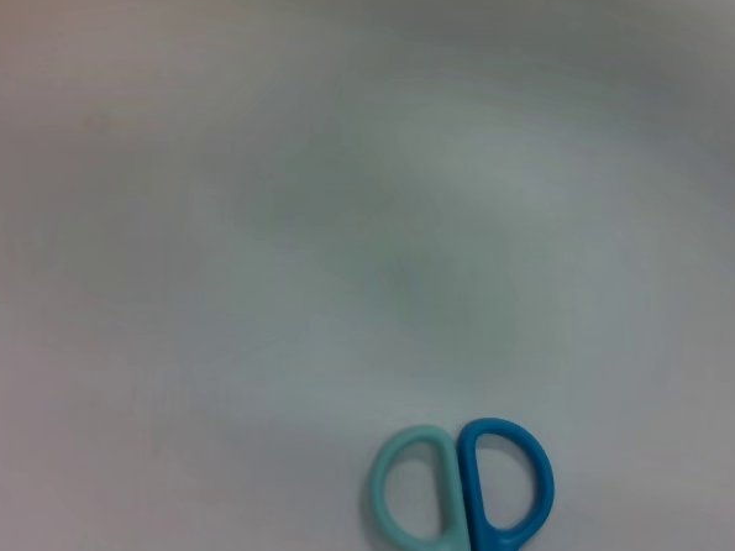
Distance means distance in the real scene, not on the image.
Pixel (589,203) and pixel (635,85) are 4.7 cm apart.
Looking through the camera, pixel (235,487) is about 21.2 cm away.
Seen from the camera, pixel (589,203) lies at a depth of 24.6 cm.
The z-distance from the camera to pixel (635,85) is 26.0 cm.
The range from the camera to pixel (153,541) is 20.7 cm.
